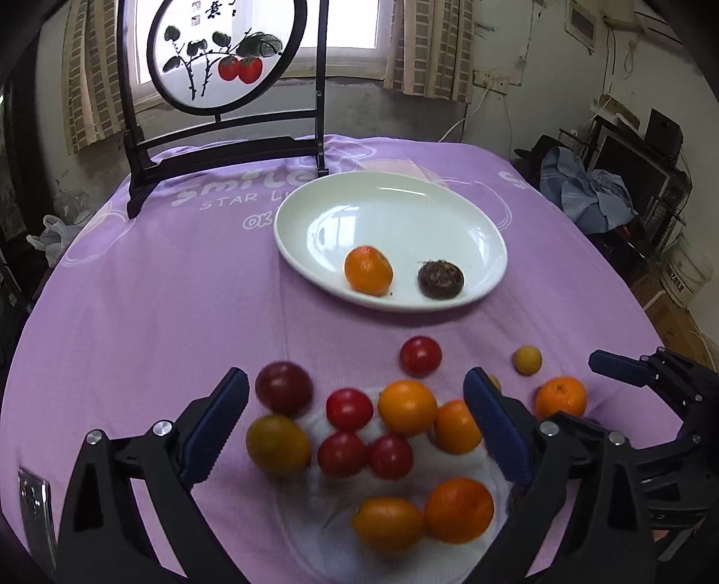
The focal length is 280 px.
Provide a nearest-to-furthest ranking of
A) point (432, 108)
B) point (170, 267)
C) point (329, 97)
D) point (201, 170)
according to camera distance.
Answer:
point (170, 267), point (201, 170), point (329, 97), point (432, 108)

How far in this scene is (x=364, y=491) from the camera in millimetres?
144

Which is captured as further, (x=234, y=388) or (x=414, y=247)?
(x=414, y=247)

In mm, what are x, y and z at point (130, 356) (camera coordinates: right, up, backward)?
(-205, -55, -185)

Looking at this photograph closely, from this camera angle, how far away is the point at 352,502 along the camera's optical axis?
0.453 feet

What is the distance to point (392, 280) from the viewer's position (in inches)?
10.23

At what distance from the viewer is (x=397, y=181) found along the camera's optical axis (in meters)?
0.371

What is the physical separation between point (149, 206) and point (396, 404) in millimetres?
481

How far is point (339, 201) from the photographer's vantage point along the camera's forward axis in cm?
34.4

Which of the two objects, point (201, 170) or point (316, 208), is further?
point (201, 170)

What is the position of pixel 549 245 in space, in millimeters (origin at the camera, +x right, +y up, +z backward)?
(286, 73, -329)

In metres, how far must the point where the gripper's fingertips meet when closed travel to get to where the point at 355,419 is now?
0.051

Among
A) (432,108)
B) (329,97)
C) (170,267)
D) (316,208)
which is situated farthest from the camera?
(432,108)

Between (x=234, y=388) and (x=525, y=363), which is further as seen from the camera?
(x=525, y=363)

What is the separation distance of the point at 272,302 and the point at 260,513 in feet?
0.573

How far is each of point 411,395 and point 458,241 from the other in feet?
0.725

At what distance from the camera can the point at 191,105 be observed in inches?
12.58

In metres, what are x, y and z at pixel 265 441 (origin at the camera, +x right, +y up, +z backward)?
(-0.051, -0.082, -0.134)

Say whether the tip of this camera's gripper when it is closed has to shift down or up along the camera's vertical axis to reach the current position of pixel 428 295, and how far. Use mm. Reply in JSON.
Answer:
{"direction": "up", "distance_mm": 35}

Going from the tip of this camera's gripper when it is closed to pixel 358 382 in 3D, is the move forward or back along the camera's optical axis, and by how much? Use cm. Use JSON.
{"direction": "forward", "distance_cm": 6.6}

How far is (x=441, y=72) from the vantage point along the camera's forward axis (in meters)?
0.675

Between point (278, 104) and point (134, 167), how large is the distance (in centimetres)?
70.2

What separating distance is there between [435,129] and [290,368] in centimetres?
116.7

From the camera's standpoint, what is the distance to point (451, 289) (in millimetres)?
233

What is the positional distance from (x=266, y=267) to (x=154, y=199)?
1.065 ft

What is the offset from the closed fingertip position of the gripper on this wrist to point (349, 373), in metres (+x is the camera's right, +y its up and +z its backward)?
(-0.004, -0.023, -0.071)

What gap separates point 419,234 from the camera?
31.8cm
